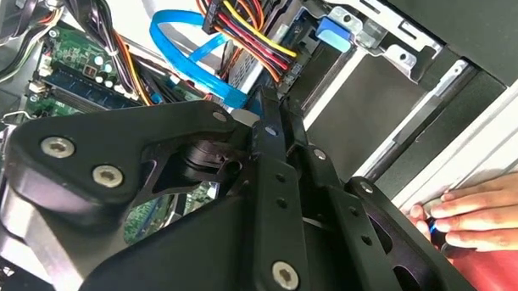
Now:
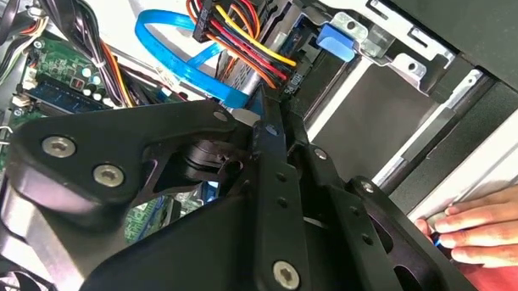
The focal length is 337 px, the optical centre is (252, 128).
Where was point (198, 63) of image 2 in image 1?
[205, 52]
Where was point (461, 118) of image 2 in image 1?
[447, 104]
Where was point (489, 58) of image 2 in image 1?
[473, 49]
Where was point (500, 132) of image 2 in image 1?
[496, 122]
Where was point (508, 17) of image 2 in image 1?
[489, 12]
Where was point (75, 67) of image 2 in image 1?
[88, 55]
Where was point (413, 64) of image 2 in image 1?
[404, 55]
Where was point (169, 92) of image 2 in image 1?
[177, 80]
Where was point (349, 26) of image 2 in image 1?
[346, 19]
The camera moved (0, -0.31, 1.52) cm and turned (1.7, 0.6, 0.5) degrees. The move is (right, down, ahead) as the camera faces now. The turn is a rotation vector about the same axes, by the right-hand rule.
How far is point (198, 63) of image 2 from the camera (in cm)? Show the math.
In image 1: (205, 52)
Lens distortion: small
Corrected for the turn = (205, 52) rotated by (-1.7, -0.6, -0.5) degrees = (201, 63)
Parallax in x = 201 - 198 = 3 px, too small to triangulate
Depth ≈ 24.2 cm
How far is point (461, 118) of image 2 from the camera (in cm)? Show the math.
In image 1: (447, 104)
Lens distortion: small
Corrected for the turn = (447, 104) rotated by (-1.7, -0.6, -0.5) degrees = (442, 112)
Parallax in x = 442 - 461 = -19 px
Pixels from centre = 442 - 252 = 190 px
Depth = (focal length * move right - pixels from centre * move ahead) / parallax = (337 * 0 - 190 * 1.52) / (-19) = (0 - 288.8) / (-19) = -288.8 / (-19) = 15.2 cm
